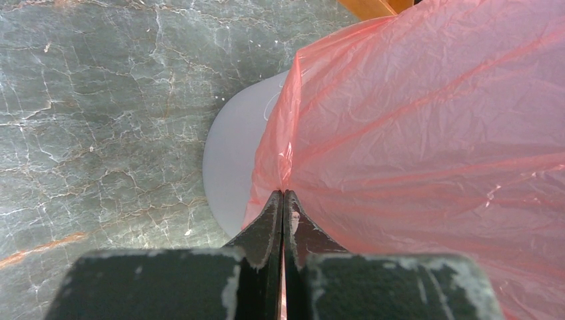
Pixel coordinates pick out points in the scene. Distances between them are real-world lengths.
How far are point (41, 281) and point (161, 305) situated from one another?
9.29 inches

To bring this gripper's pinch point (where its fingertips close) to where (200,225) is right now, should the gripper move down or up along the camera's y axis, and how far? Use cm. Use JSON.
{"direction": "down", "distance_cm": 4.2}

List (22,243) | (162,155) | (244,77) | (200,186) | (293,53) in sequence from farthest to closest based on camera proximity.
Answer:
1. (293,53)
2. (244,77)
3. (200,186)
4. (162,155)
5. (22,243)

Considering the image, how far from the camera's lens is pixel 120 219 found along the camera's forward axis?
0.226 meters

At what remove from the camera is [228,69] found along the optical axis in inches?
11.31

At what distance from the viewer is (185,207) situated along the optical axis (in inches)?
10.33

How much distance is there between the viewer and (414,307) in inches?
1.15

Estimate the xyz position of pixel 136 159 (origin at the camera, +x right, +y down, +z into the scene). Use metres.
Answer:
(-0.122, -0.002, 0.233)

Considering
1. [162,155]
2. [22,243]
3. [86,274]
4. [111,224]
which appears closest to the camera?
[86,274]

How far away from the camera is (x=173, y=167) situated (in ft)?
0.831

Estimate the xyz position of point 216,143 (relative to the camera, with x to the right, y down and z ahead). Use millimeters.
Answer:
(-68, -17, 278)

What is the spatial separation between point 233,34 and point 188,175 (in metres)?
0.148

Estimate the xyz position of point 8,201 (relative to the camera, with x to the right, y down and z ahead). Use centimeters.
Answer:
(-17.8, 2.6, 18.3)

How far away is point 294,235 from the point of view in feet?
0.284

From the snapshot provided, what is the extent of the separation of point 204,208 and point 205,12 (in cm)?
18.5

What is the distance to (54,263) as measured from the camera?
0.199 m

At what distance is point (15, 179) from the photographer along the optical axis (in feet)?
0.604

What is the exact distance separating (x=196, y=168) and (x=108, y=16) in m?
0.137

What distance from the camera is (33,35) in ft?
0.616

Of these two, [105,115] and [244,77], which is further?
[244,77]

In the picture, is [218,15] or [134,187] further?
[218,15]

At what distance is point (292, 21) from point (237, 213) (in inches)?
9.18

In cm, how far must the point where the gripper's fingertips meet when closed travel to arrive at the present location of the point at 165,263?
11.8

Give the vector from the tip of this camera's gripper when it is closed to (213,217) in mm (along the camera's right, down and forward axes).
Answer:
(-70, 37, 133)

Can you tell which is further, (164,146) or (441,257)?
(164,146)

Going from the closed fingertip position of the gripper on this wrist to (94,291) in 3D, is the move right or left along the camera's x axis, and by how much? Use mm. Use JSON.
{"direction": "left", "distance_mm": 18}

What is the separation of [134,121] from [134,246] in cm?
10.1
